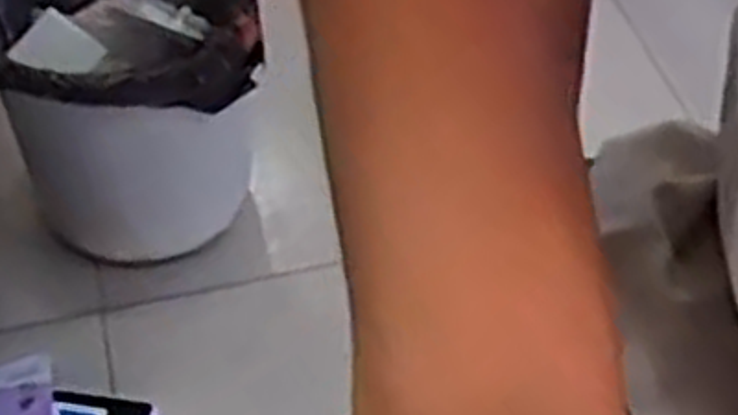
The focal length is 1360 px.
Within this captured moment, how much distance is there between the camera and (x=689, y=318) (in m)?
0.377

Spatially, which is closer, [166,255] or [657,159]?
[657,159]

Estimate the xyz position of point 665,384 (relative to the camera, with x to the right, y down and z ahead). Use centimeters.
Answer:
(7.8, 4.7, 36.7)

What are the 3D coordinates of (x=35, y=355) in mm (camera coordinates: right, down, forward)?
(-283, 126, 1136)

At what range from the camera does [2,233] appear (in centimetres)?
124.1

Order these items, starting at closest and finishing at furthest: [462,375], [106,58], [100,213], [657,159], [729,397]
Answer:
[462,375] < [729,397] < [657,159] < [106,58] < [100,213]

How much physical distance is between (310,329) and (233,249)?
0.112 metres

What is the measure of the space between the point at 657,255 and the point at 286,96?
30.30 inches

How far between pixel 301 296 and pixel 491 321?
0.849m

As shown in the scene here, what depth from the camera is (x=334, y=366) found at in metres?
1.125

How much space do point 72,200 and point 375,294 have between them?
0.877 meters

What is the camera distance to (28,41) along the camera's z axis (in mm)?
1058

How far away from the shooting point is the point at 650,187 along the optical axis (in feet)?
1.402

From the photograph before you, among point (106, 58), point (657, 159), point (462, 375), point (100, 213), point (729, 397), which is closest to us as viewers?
point (462, 375)

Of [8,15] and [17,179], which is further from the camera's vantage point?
[17,179]

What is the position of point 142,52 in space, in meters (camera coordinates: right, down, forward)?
(-0.180, -0.124, 1.072)

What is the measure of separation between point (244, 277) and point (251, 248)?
0.089 feet

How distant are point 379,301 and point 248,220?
85.5 cm

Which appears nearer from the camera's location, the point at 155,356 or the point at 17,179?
the point at 155,356

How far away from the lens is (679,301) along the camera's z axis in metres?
0.380

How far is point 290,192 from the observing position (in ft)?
3.879

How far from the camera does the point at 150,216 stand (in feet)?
3.836

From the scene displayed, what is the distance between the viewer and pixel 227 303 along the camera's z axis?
1.177 m
